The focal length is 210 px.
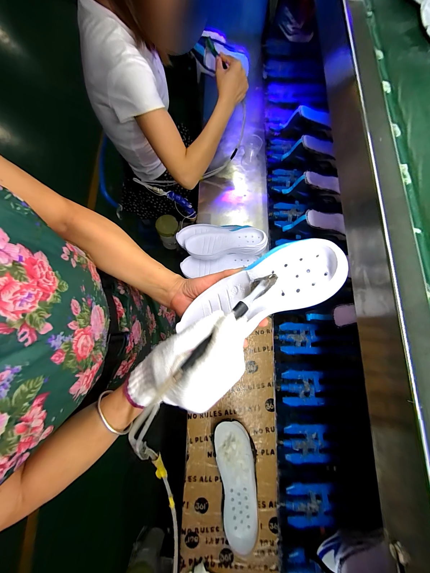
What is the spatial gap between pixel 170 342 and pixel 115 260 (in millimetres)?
182

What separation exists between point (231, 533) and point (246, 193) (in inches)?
35.37

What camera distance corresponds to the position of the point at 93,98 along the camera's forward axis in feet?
1.754

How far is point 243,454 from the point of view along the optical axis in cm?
52.1

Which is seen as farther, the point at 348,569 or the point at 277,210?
the point at 277,210

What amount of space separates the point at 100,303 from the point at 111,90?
526 mm

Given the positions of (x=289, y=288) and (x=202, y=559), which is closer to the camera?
(x=289, y=288)

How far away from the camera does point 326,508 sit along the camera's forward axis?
0.532 metres

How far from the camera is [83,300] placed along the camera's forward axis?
241mm

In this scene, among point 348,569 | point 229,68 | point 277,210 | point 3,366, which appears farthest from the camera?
point 277,210

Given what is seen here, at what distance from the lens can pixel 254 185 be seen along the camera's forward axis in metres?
0.720

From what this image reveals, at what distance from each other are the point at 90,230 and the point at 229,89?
0.540 m

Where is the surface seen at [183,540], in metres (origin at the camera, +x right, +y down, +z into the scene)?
(-0.074, 0.589, 0.492)

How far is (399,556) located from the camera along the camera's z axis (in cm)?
23.2

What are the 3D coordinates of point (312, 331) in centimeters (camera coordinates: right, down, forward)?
(29.3, 13.5, 63.9)

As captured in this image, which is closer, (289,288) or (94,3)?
(289,288)

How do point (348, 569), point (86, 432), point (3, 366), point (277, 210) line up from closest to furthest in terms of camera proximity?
point (3, 366)
point (86, 432)
point (348, 569)
point (277, 210)

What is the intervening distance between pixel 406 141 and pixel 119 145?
28.74 inches

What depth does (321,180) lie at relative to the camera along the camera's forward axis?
0.676m

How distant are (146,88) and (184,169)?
0.176 metres

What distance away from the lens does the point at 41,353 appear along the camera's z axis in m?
0.186

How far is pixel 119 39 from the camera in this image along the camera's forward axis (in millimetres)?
445

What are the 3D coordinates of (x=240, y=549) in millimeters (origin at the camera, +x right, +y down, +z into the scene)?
(54, 567, 456)
